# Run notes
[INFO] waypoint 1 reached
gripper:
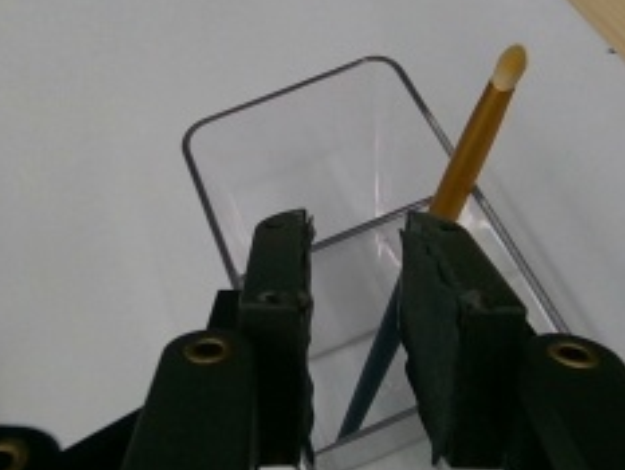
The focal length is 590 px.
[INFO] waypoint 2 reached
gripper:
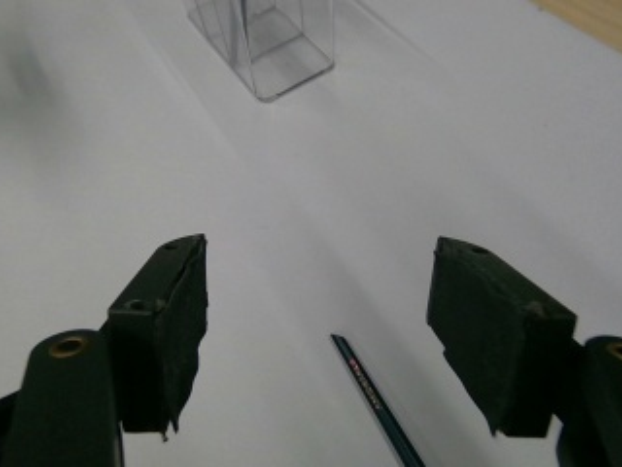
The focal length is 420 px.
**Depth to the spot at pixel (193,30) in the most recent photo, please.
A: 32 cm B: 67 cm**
A: 32 cm

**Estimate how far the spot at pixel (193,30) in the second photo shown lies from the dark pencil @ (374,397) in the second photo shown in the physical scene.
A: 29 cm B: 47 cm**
A: 29 cm

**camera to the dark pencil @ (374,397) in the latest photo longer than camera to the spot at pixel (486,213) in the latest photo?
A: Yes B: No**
B: No

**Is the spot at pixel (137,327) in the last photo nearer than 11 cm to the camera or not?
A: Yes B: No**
A: Yes

